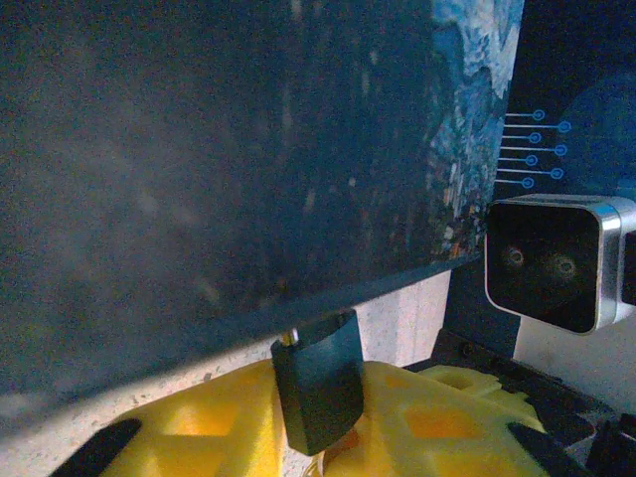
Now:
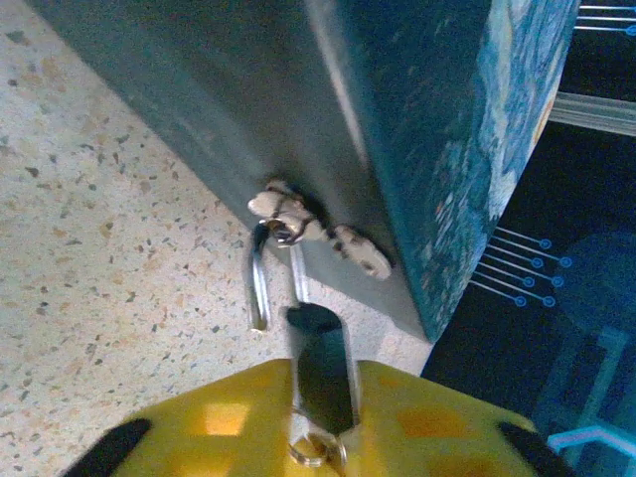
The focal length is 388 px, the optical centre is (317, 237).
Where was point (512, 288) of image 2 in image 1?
[516, 172]
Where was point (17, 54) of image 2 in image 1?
out of view
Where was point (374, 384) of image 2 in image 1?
on the gripper
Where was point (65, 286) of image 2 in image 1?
out of view
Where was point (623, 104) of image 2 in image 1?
out of view
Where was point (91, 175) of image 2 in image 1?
out of view
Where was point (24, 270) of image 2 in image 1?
out of view
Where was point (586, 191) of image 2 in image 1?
[569, 42]
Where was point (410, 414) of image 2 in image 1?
on the gripper
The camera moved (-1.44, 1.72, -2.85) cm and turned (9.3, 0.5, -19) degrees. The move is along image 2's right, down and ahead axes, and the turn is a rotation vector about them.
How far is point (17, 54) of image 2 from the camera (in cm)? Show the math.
Same point in image 1: out of view, so can't triangulate
Estimated depth: about 7.5 cm
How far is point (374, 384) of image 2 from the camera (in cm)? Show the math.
Same point in image 1: it moves with the camera, so can't triangulate
Estimated depth: about 7.6 cm
